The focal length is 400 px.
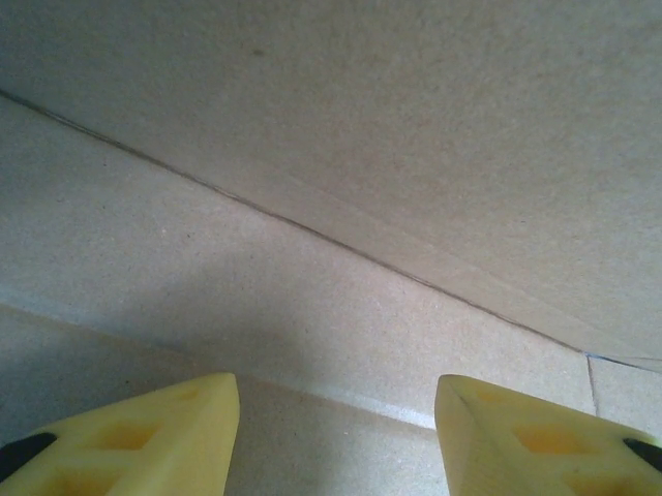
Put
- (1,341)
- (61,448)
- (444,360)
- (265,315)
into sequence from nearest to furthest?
(61,448), (1,341), (265,315), (444,360)

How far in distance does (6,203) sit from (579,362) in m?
0.219

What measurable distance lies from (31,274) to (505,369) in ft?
0.516

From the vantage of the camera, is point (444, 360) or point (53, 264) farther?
point (444, 360)

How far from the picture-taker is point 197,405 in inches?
2.90

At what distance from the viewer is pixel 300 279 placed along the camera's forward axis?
127 mm

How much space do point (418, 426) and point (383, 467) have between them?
1.8 centimetres

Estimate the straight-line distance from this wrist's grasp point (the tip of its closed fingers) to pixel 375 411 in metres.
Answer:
0.036

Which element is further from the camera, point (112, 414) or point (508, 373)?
point (508, 373)

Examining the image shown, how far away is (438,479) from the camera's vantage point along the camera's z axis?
125 mm

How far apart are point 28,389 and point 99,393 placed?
14mm

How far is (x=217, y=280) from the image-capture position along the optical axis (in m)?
0.114

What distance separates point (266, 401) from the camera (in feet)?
0.353

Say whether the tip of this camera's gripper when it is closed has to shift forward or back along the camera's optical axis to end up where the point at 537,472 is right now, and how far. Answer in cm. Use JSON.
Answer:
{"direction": "back", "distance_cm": 3.9}

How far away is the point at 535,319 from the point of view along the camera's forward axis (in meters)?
0.150

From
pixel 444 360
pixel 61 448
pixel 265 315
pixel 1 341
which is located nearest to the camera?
pixel 61 448

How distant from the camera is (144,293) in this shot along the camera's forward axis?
0.103m

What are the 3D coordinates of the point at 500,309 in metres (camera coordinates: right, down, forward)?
(0.063, 0.023, 0.150)

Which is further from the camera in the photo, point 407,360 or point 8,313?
point 407,360

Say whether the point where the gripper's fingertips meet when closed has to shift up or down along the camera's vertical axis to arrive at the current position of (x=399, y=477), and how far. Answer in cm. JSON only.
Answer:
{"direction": "down", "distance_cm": 3.4}

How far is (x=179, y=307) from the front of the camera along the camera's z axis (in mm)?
106

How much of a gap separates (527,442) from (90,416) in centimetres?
7.6

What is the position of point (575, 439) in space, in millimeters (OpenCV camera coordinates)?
(40, 31, 65)

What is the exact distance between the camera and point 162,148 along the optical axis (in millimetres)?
107

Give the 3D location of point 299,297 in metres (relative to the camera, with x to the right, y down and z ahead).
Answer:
(-0.010, 0.015, 0.125)

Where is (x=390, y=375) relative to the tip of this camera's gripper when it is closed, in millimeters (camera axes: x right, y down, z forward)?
(18, 7, 37)
